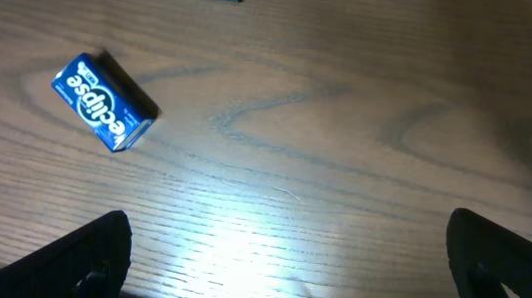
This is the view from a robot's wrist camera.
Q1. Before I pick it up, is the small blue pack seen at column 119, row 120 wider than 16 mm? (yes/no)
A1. yes

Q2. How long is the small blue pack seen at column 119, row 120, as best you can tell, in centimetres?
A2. 8 cm

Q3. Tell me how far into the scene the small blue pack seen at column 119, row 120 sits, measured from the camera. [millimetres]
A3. 251 mm

